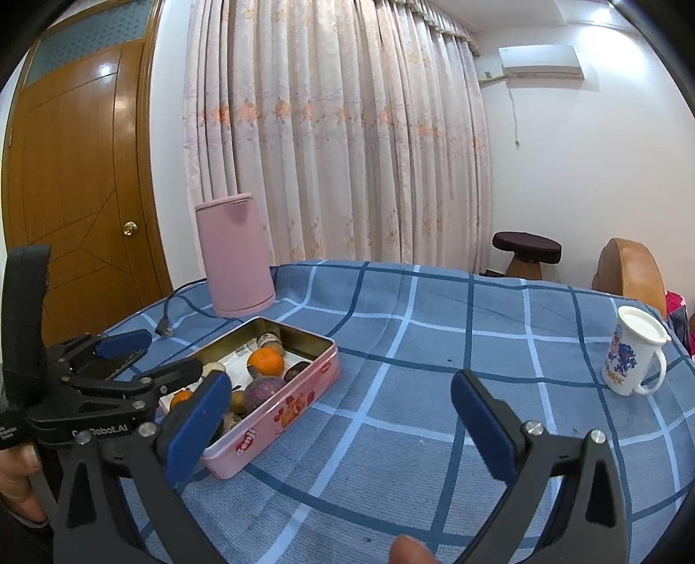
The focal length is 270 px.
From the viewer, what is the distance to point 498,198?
211.8 cm

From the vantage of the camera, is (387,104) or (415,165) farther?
(415,165)

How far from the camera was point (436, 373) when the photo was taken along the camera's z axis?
0.30 m

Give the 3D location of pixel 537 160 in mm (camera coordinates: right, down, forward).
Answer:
(1795, -1238, 1667)

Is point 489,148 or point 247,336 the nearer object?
point 247,336

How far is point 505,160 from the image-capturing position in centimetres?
191.0

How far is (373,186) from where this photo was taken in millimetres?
1420

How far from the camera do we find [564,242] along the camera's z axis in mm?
1730

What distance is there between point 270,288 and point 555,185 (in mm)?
2534

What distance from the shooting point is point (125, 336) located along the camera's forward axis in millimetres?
177

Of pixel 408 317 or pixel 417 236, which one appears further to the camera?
pixel 417 236

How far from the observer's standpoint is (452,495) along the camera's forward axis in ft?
0.53

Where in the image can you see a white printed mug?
(634, 356)

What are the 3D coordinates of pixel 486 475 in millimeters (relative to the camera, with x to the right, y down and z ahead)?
(130, 157, 169)

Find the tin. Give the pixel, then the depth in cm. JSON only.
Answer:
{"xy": [282, 412], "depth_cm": 24.2}

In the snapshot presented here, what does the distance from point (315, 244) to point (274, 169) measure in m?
0.42

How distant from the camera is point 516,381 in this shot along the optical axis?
26.5 cm

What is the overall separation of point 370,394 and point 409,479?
0.12 m

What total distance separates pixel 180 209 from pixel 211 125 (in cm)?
38.6
